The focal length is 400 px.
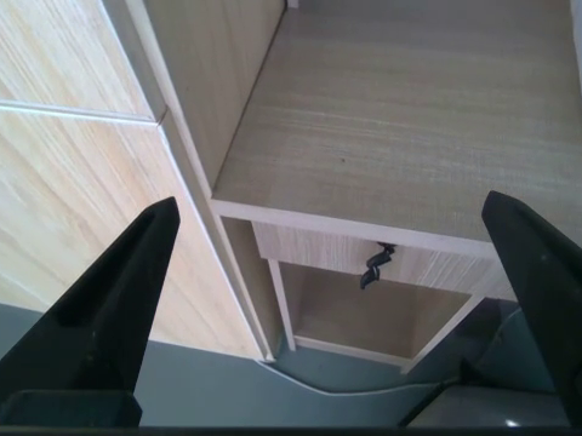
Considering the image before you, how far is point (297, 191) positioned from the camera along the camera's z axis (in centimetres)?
36.9

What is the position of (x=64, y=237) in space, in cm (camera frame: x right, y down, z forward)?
(-27.3, 2.4, 47.5)

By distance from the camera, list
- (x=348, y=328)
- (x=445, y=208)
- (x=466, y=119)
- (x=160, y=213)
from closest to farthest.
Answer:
(x=160, y=213)
(x=445, y=208)
(x=466, y=119)
(x=348, y=328)

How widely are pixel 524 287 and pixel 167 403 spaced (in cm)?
97.3

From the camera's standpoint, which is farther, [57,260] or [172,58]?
[57,260]

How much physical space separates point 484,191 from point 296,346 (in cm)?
69.9

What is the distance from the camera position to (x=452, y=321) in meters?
0.59

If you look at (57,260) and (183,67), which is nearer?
(183,67)

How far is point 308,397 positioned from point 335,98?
2.371ft

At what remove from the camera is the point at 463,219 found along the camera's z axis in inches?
13.70

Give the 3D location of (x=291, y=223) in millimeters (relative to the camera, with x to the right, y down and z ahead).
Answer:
(0, 5, 372)

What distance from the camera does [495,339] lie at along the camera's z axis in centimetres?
95.2

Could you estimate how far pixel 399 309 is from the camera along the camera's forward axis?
0.89m

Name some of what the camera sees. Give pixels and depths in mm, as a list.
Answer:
- key [375, 263]: 383 mm

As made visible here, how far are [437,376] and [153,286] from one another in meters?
0.96

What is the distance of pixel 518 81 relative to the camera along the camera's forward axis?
44.3cm

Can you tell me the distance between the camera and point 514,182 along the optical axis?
36.8 cm

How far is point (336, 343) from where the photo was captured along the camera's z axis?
0.86 meters
